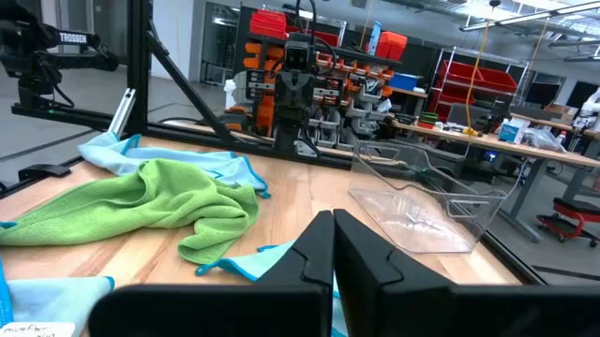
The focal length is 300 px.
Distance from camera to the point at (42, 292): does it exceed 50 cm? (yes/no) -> No.
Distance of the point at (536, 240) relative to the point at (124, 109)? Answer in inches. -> It comes to 123.5 in.
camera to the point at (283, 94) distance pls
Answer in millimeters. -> About 549 mm from the camera.
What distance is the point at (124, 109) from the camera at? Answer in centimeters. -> Roughly 65.8 cm.
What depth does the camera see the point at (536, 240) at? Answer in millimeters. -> About 2556 mm.
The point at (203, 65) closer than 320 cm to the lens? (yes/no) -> No.
